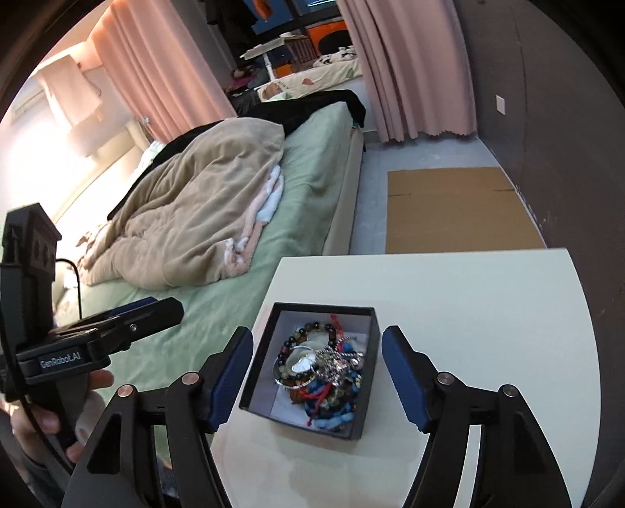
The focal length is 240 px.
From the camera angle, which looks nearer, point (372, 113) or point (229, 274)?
point (229, 274)

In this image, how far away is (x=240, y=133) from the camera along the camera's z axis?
1.907 feet

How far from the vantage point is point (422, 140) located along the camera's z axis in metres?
1.368

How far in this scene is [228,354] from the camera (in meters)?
0.090

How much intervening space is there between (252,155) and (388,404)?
2.047ft

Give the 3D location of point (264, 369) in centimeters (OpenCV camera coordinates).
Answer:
(-5.1, 10.0, 22.1)

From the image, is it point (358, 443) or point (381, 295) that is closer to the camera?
point (358, 443)

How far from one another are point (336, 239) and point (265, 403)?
540mm

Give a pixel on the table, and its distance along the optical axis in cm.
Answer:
[469,313], 22.0 cm

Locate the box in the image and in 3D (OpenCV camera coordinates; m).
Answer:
(324,307), at (0.009, 0.036, 0.225)

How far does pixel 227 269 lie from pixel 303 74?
156.2 centimetres

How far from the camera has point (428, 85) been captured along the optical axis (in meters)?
1.008

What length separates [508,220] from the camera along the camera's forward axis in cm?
75.6

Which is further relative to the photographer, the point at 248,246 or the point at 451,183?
the point at 451,183

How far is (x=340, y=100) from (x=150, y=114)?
69.41 inches

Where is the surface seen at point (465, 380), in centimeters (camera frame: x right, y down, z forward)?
(14.3, 10.7, 18.0)

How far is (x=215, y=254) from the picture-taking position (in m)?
0.401

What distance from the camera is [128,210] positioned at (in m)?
0.682

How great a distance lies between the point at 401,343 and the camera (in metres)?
0.096
